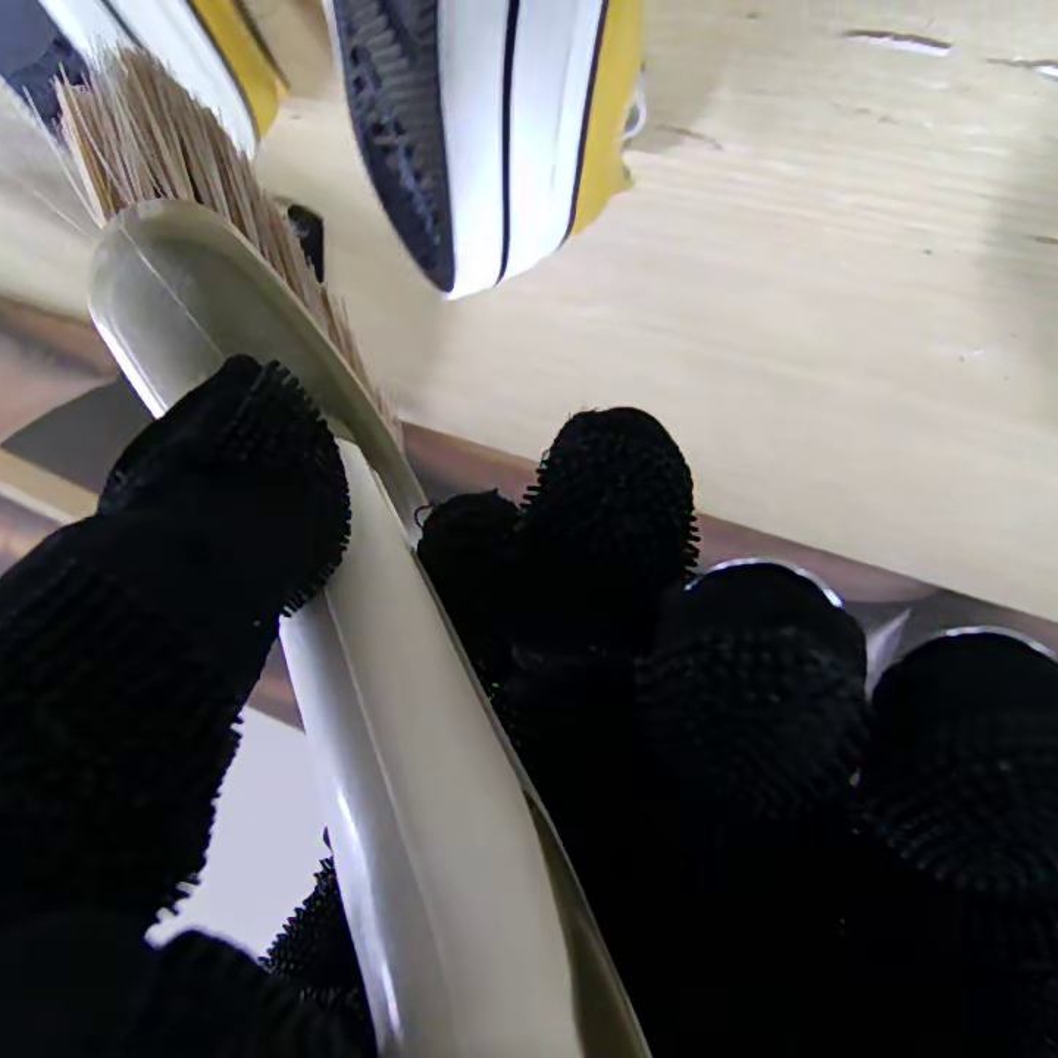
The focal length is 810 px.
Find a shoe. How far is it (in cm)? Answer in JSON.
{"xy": [490, 83], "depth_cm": 14.5}
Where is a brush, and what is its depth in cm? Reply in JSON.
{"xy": [490, 979], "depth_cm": 7.4}
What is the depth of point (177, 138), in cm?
13.2
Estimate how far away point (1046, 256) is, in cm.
20.5
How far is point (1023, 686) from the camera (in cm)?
7.7
